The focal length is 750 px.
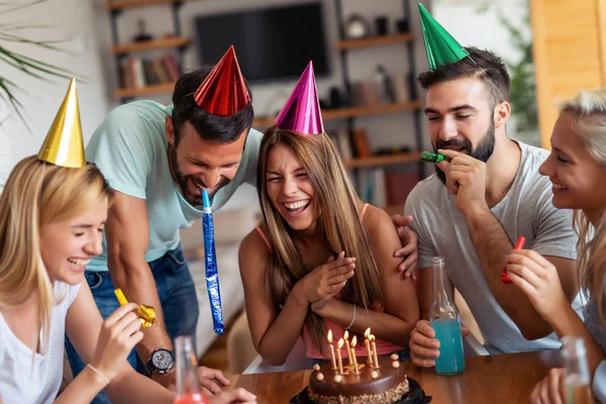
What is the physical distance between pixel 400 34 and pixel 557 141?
14.7ft

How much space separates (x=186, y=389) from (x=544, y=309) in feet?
2.55

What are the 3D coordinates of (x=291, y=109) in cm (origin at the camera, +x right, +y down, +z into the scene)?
(-3, -26, 209)

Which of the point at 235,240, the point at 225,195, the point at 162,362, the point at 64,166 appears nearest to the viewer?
the point at 64,166

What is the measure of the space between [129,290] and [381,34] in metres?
4.48

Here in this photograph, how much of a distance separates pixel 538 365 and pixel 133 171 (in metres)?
1.20

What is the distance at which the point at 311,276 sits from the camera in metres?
2.04

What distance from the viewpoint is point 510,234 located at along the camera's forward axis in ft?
7.04

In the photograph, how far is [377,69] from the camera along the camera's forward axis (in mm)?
6301

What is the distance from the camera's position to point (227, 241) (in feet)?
19.3

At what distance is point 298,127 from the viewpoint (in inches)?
82.0

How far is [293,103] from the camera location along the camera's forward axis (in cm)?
209

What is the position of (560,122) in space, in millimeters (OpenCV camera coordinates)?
(609, -188, 1765)

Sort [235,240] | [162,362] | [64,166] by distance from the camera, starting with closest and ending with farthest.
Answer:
[64,166], [162,362], [235,240]

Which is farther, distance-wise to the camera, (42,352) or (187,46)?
(187,46)

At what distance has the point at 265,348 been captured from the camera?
2.11m

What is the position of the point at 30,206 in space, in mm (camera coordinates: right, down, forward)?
(-550, 9, 1507)

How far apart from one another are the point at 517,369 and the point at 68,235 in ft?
3.37

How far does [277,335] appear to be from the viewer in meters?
2.09

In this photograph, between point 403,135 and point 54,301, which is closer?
point 54,301

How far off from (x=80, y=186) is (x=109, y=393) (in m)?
0.53

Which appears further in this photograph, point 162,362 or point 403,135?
point 403,135

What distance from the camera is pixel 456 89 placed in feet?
7.11
